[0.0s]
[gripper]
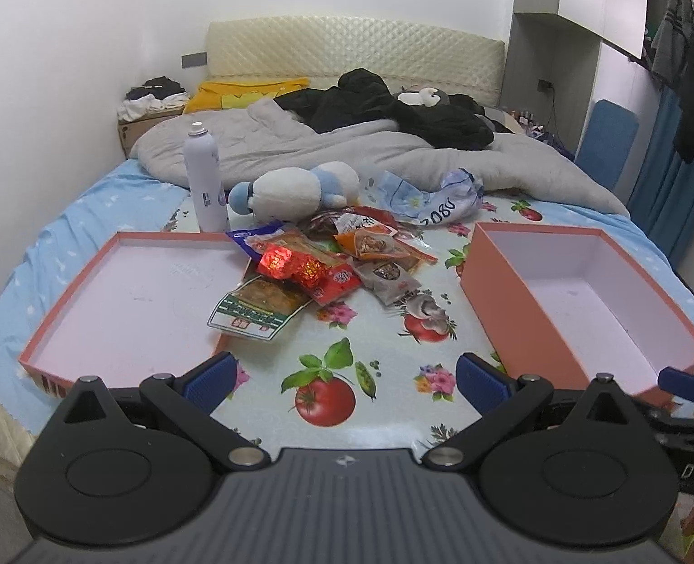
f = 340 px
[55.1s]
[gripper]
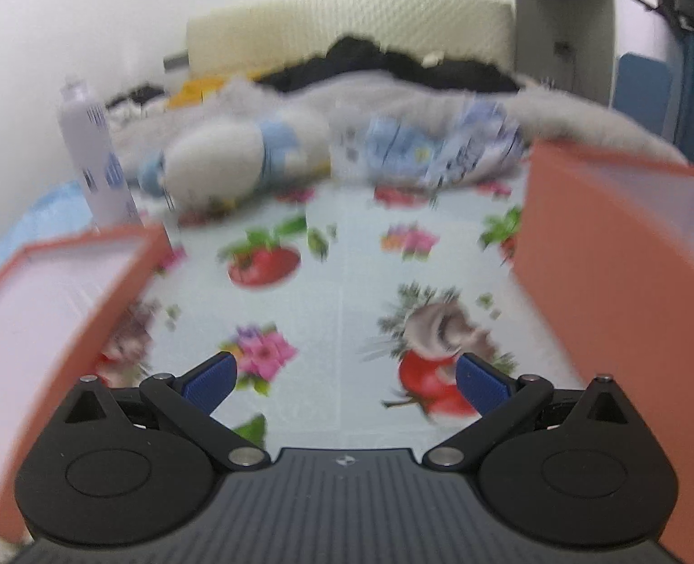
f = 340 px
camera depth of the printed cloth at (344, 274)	28.5 centimetres
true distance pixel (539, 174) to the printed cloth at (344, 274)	17.7 centimetres
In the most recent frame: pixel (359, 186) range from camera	42.1 centimetres
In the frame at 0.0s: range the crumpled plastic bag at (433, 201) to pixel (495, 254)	26.6 centimetres
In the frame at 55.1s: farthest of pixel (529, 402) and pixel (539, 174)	Pixel (539, 174)
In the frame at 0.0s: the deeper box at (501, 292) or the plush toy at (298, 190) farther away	The plush toy
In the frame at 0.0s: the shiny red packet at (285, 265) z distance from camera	48.4 centimetres
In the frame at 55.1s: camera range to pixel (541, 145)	20.0 centimetres
